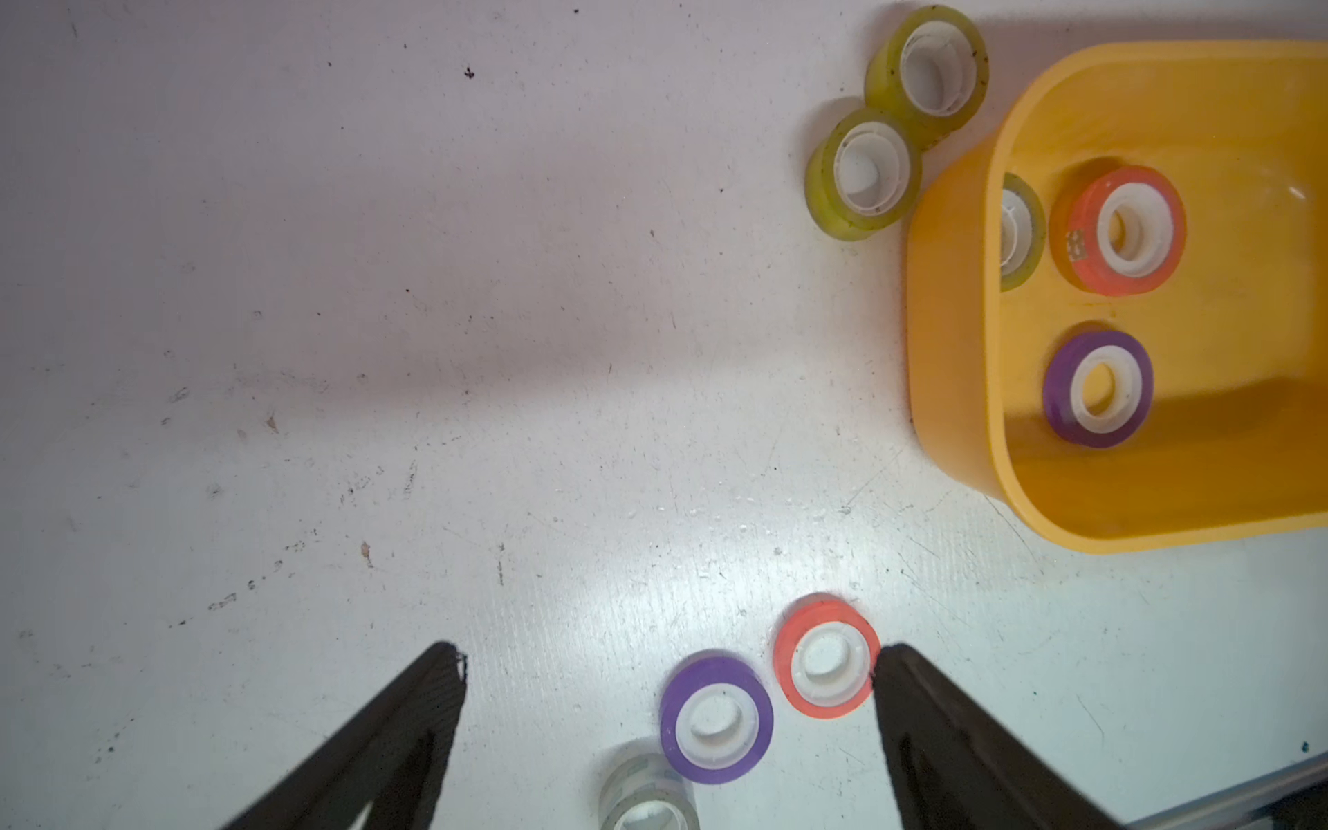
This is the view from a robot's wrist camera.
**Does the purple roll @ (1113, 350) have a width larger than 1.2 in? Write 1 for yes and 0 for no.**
1

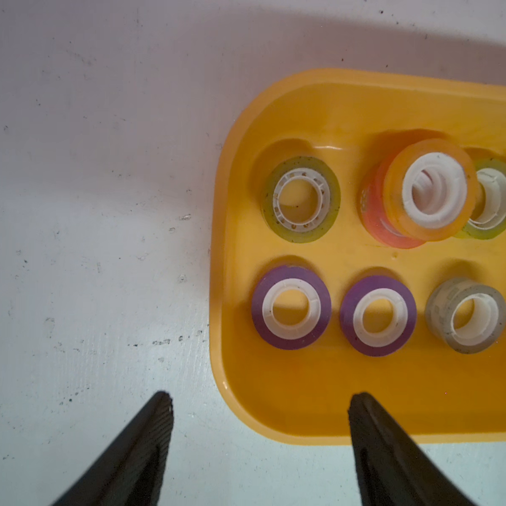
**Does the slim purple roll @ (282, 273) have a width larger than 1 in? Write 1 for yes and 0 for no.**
1

